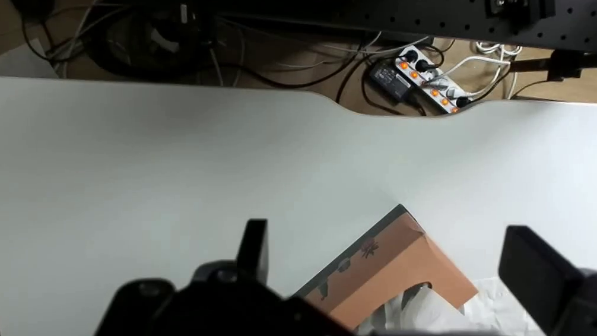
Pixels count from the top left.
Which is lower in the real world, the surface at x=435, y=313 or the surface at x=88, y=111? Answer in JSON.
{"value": "surface at x=88, y=111"}
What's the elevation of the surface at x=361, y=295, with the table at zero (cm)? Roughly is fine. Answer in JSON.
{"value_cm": 13}
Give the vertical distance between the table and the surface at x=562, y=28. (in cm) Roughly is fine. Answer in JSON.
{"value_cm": 5}
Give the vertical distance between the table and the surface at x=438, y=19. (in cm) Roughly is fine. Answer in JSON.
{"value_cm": 5}
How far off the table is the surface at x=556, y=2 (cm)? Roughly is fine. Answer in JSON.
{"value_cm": 5}
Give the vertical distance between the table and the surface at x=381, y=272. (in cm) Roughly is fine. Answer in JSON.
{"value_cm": 13}
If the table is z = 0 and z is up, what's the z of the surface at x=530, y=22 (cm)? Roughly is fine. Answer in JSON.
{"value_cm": 6}
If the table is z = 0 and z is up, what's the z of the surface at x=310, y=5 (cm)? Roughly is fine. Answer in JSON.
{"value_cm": 5}
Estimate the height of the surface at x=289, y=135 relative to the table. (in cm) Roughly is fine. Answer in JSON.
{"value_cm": 0}
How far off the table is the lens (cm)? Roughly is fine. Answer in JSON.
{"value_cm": 63}
